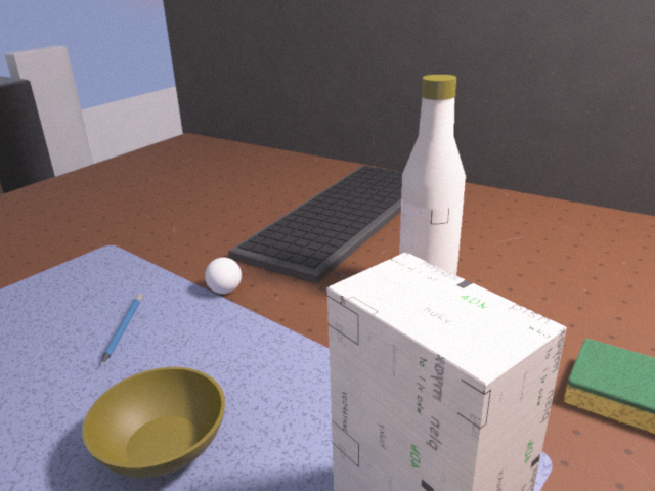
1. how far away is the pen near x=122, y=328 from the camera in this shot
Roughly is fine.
56 cm
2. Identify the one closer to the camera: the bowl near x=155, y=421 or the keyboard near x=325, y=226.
the bowl
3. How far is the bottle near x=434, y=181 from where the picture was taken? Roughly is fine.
52 cm
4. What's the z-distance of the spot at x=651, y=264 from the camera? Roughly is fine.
66 cm
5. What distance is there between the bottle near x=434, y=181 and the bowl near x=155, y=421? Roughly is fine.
32 cm
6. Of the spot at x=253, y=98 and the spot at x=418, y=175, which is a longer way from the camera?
the spot at x=253, y=98
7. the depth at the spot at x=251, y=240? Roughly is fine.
70 cm
